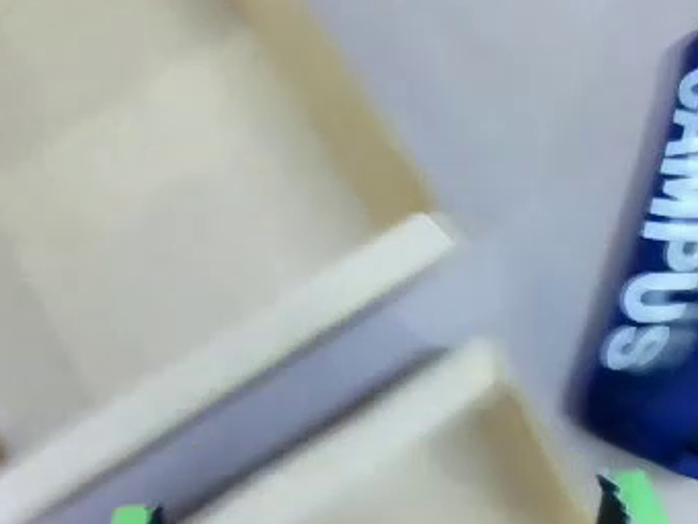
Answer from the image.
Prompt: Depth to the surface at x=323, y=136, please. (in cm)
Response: about 31.4 cm

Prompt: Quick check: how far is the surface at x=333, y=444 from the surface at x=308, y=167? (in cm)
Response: about 13.8 cm

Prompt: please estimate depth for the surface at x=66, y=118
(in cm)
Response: about 31.0 cm

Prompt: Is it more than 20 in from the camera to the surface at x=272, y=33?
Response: nope

